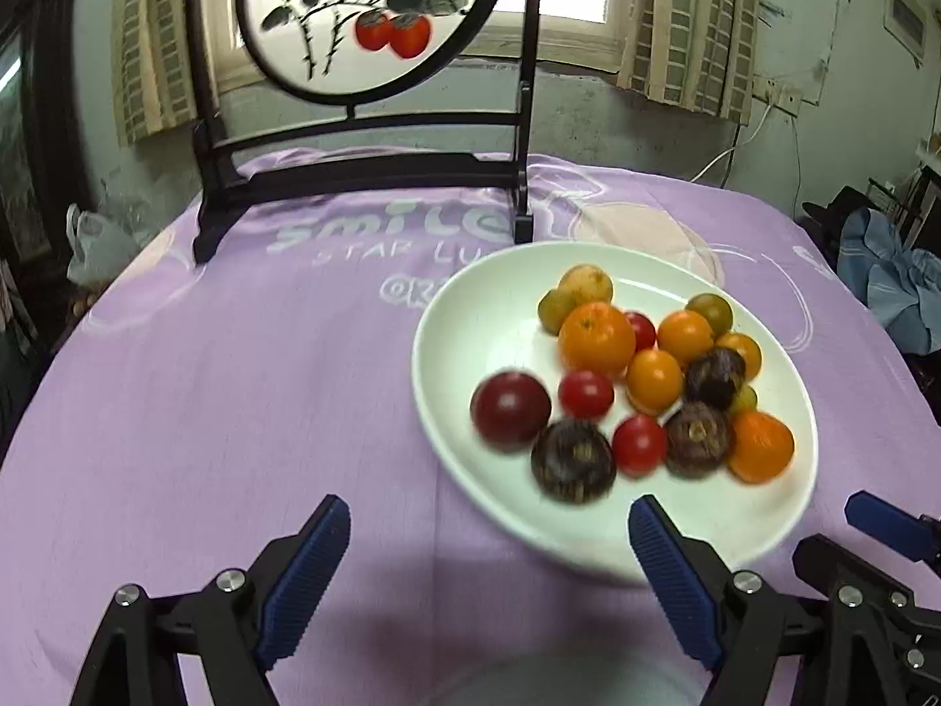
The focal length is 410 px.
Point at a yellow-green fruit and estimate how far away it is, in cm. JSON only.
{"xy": [559, 302], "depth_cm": 25.8}
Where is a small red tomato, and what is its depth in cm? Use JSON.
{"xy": [587, 394], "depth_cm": 19.9}
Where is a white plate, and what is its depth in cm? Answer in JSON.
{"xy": [478, 328], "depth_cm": 25.6}
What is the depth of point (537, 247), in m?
0.289
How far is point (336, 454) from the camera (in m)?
0.204
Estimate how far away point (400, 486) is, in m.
0.195
